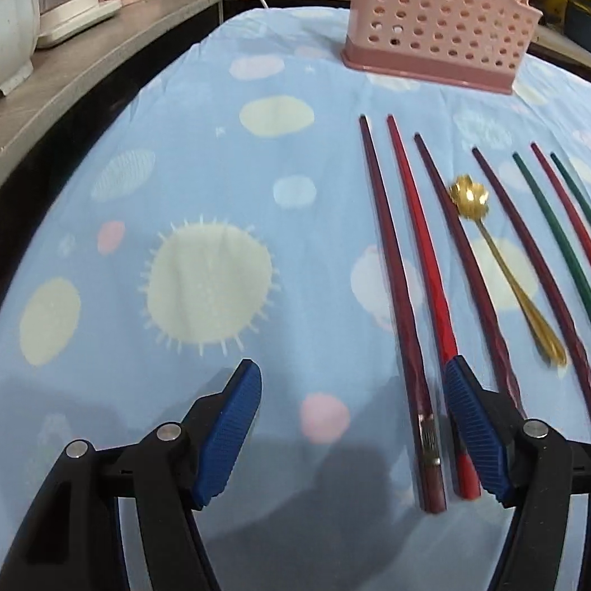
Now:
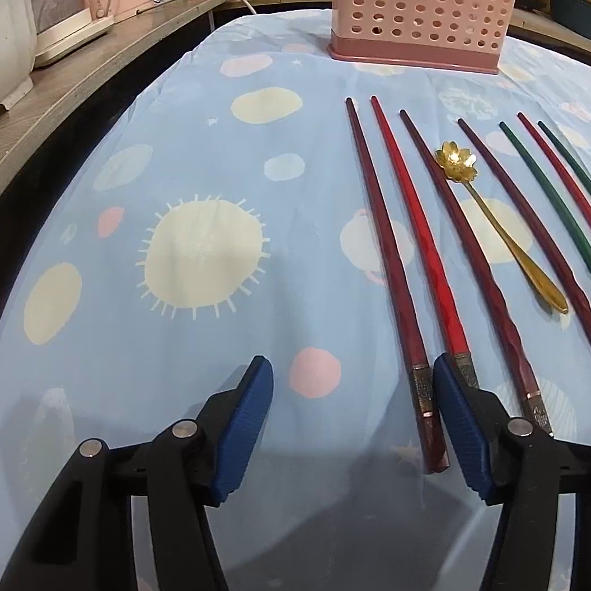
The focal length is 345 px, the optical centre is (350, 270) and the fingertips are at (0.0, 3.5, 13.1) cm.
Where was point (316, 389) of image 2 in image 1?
[324, 434]
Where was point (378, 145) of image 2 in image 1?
[391, 172]
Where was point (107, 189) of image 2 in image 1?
[107, 199]
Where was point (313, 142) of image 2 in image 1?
[325, 164]
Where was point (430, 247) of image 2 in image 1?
[438, 290]
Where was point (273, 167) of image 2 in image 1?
[283, 190]
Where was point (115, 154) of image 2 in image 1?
[115, 157]
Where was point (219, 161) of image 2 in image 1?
[226, 178]
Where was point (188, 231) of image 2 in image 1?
[194, 257]
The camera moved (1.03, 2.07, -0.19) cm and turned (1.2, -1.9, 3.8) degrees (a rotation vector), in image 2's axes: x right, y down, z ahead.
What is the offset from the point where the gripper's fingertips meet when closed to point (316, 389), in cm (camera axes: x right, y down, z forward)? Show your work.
In image 1: (324, 434)
Lens distortion: too large to triangulate
Depth ≈ 11.6 cm
Right of the camera ≈ -1.2 cm
Down from the camera ≈ 4.2 cm
Offset = (right, down, depth) - fingertips = (-1.2, 4.2, 11.6) - (0.0, 3.5, 13.1) = (-1.2, 0.7, -1.5) cm
Would closing now pinch that exact spot? yes
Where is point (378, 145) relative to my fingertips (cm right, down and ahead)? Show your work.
In image 1: (391, 172)
Lens distortion: too large to triangulate
Depth ≈ 20.0 cm
Right of the camera ≈ 1.7 cm
Down from the camera ≈ -7.6 cm
Offset = (right, down, depth) - fingertips = (1.7, -7.6, 20.0) - (0.0, 3.5, 13.1) = (1.7, -11.1, 6.9) cm
Would closing now pinch that exact spot? no
